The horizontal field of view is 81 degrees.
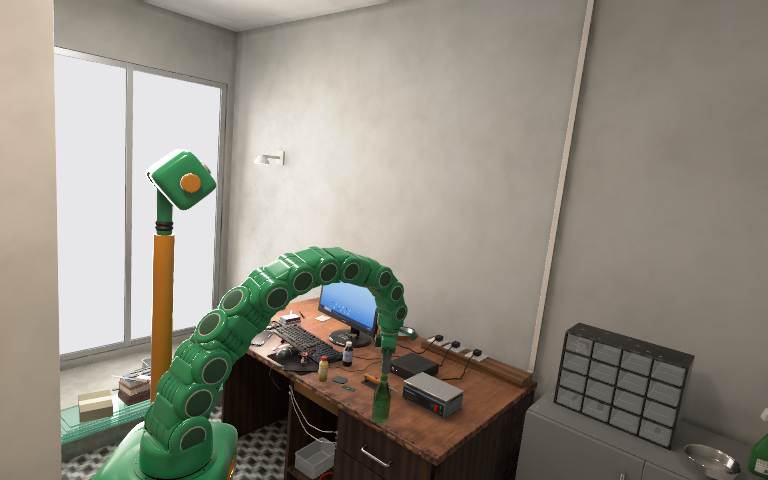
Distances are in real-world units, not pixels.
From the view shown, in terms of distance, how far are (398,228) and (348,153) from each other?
23.68 inches

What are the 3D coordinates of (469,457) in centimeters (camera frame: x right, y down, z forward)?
(30.8, 78.3, 163.3)

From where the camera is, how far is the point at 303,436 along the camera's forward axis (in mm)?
2063

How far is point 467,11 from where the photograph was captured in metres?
2.227

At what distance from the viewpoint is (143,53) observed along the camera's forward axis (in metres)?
3.038

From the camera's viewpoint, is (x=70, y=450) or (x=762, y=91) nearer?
(x=762, y=91)

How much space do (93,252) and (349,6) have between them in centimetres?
231.7

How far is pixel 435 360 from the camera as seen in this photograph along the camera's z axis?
7.185ft

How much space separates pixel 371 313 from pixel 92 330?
221.6 centimetres

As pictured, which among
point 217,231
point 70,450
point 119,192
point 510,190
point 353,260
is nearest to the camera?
point 353,260

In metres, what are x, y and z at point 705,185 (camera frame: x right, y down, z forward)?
(1.171, -0.198, 1.651)

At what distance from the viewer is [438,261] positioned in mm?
2426

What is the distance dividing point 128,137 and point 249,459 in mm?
2225

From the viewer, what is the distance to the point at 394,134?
2.567 metres

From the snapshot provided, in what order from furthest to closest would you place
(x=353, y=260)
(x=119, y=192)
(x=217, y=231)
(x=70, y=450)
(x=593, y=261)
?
(x=217, y=231)
(x=119, y=192)
(x=70, y=450)
(x=593, y=261)
(x=353, y=260)

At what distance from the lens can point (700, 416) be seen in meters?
1.704

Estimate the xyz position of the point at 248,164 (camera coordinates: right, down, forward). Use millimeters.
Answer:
(-1050, -585, 3514)

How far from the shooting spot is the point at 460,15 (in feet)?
7.392

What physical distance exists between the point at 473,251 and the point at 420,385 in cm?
79.4

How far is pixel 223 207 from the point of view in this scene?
368.6 cm

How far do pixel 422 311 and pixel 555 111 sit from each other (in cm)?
122.0

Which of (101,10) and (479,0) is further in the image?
(101,10)

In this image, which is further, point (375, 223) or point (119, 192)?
point (119, 192)
